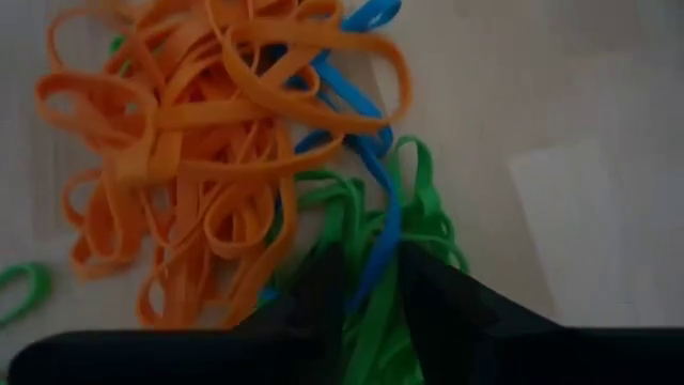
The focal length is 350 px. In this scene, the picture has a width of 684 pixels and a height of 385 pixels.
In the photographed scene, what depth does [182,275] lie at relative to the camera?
0.342 ft

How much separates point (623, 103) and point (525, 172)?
0.201ft

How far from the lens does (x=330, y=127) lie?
0.109 meters

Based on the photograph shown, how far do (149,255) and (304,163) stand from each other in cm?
6.3

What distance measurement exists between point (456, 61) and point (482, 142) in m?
0.037

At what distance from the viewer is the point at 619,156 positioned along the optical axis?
0.148 meters

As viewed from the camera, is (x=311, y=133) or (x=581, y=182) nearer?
(x=311, y=133)

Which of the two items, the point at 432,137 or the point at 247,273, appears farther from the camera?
the point at 432,137

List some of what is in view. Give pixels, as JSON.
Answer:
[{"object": "blue band", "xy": [368, 160]}]

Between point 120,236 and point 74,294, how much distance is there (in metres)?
0.028

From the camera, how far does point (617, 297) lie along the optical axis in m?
0.136

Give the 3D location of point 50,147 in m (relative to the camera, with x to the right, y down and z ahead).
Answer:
(-0.104, -0.017, 0.121)

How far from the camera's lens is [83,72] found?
0.416 ft

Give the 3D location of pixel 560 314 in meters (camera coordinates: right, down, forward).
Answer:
(0.083, 0.046, 0.132)

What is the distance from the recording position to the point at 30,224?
0.115 m

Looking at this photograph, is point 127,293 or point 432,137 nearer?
point 127,293

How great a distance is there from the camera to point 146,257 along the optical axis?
117 millimetres

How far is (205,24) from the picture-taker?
0.106 meters
